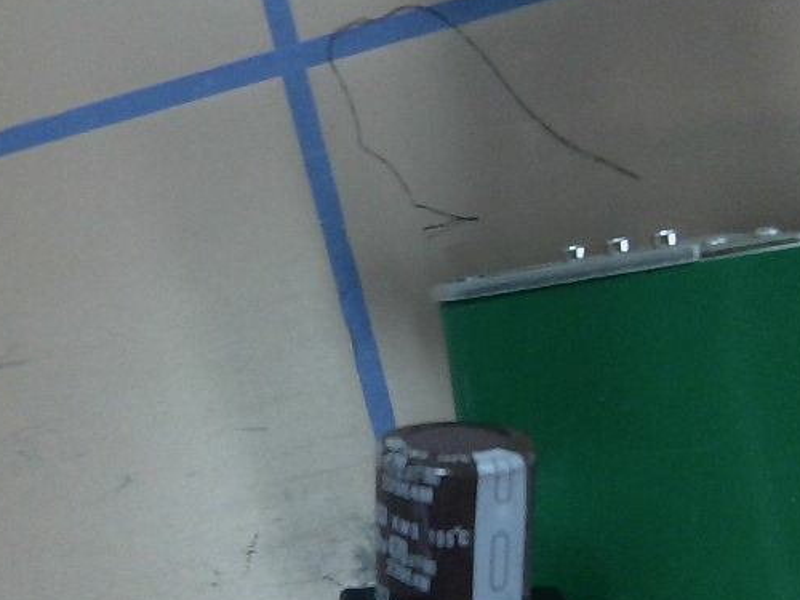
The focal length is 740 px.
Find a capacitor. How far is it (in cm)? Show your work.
Position in the image: (453, 480)
Edge pixels: (376, 575), (528, 581)
Size in pixels = √((528 - 376)² + (581 - 575)²) = 152 px
True size ≈ 2.9 cm
Distance from the camera = focal length × true size / size in pixels = 740 × 2.9 / 152 = 14.1 cm
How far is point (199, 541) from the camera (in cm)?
32.0
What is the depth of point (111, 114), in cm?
29.7
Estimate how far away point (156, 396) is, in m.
0.312
